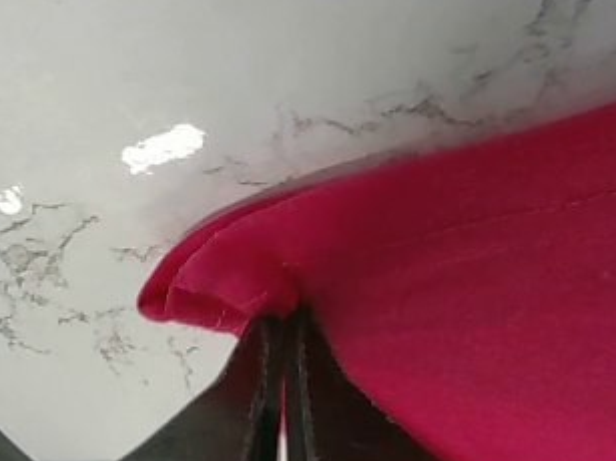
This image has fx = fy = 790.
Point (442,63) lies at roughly 4 in from the camera.
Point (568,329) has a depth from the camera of 5 in.
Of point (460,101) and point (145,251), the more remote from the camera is point (145,251).
